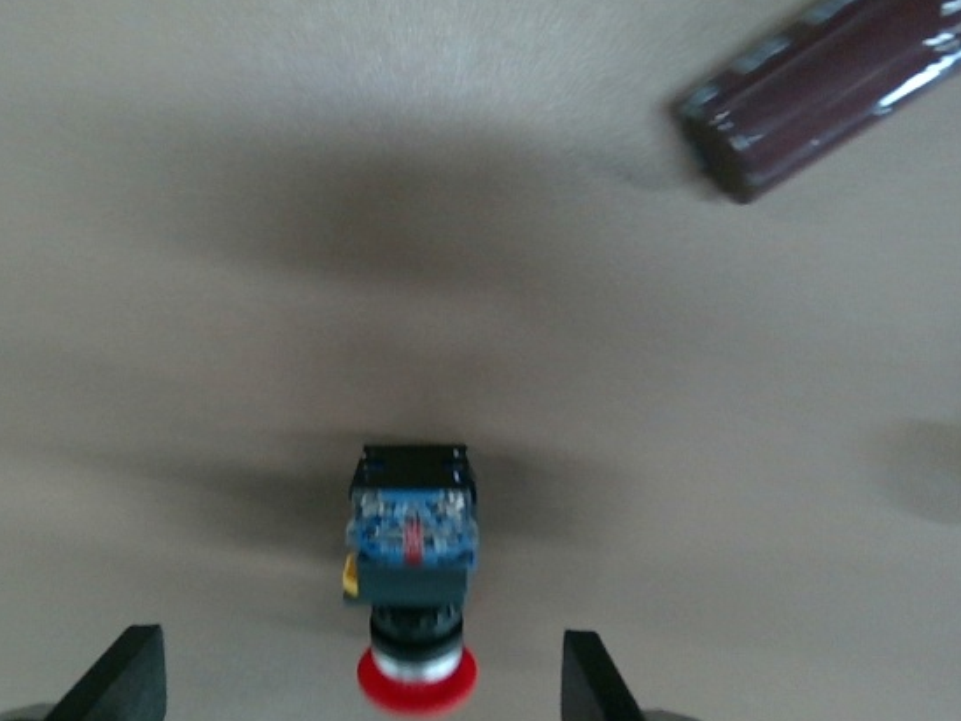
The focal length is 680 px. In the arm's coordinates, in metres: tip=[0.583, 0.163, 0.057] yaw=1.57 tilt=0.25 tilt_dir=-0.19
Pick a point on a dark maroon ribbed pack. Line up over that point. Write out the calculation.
Dark maroon ribbed pack: at (830, 84)
Spot straight below the gripper: (380, 567)
Error right in the picture ≈ 0.101 m
Error up in the picture ≈ 0.125 m
Picture right, in the arm's axes = (cos(yaw), sin(yaw)) = (cos(1.57), sin(1.57)) = (0.001, 1.000)
Picture up, in the arm's axes = (-sin(yaw), cos(yaw)) = (-1.000, 0.001)
Move = error right × picture right + error up × picture up = 0.101 × (0.001, 1.000) + 0.125 × (-1.000, 0.001) = (-0.125, 0.101) m
Goal = tip + move = (0.583, 0.163) + (-0.125, 0.101) = (0.458, 0.264) m
Distance to move = √((-0.125)² + 0.101²) = 0.161 m
Lined up before moving (within 0.02 m)? 0.161 ≥ 0.02, so no
